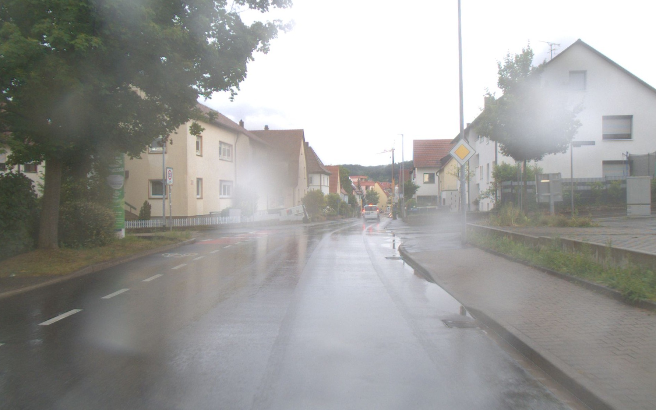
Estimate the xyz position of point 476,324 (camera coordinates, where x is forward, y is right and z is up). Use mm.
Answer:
(7793, 1951, -1492)

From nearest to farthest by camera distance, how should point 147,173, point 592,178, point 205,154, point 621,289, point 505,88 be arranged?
point 621,289 < point 505,88 < point 592,178 < point 147,173 < point 205,154

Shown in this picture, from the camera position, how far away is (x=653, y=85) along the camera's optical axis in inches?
1428

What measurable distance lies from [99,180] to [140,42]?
9.25 metres

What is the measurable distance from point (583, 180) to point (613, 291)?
84.5 ft

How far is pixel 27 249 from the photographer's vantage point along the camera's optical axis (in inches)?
531

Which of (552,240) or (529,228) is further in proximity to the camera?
(529,228)

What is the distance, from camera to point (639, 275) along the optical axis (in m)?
8.38

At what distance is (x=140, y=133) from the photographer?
49.3 ft

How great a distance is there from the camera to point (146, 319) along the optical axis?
25.4 ft

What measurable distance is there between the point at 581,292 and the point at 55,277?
9.50 m

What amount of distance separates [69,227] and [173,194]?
2282cm

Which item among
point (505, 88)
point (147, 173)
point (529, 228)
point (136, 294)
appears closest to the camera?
point (136, 294)

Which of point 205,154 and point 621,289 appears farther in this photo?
point 205,154

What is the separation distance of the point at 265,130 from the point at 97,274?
63.9 m

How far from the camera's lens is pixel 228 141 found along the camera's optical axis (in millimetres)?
47207

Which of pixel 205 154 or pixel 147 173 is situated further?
pixel 205 154

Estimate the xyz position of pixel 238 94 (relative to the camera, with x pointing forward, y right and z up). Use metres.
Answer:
(19.15, -2.89, 3.40)

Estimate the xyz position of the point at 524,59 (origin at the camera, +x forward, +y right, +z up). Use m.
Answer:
(20.12, 6.69, 4.75)

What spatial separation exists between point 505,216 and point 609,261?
38.1 feet

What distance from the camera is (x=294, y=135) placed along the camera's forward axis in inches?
2914

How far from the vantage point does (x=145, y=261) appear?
14522 millimetres

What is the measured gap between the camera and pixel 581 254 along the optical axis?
10741 mm
